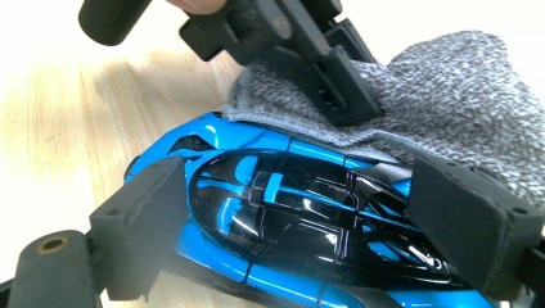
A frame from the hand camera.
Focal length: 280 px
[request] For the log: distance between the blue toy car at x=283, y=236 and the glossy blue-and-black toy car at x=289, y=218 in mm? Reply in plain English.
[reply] About 6 mm, straight-line.
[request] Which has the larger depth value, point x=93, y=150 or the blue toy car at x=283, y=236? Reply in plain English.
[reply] Point x=93, y=150 is deeper.
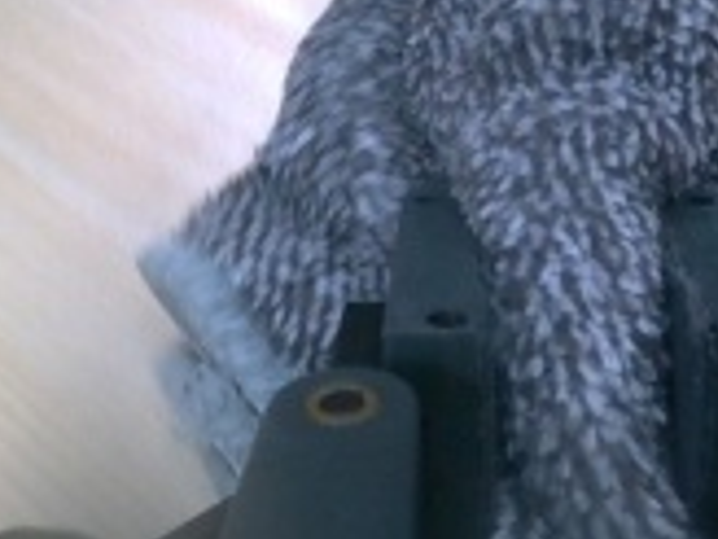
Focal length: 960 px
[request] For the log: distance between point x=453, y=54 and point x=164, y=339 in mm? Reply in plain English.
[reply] About 61 mm, straight-line.
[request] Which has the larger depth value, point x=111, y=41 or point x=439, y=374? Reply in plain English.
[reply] Point x=111, y=41 is deeper.
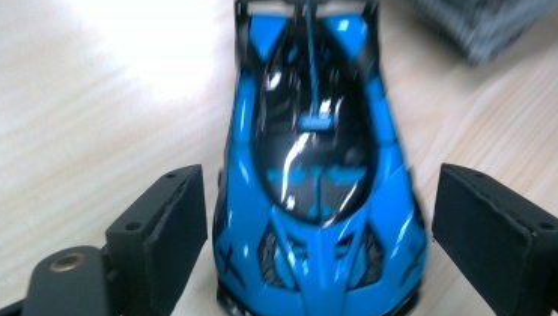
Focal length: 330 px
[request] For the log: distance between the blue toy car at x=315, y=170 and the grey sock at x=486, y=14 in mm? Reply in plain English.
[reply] About 113 mm, straight-line.
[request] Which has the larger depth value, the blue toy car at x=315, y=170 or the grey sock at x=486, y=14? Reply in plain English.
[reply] The grey sock is deeper.
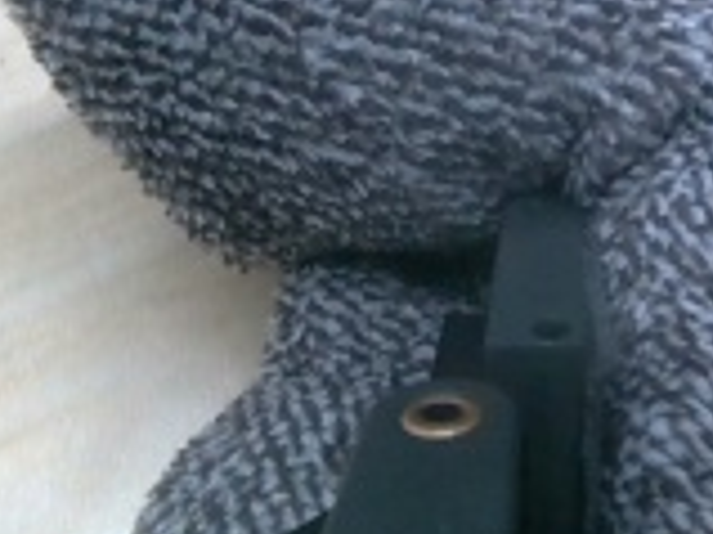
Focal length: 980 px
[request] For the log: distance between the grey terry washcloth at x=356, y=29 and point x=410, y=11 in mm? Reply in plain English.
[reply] About 5 mm, straight-line.
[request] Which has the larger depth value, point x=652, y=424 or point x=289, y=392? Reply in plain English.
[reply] Point x=289, y=392 is deeper.
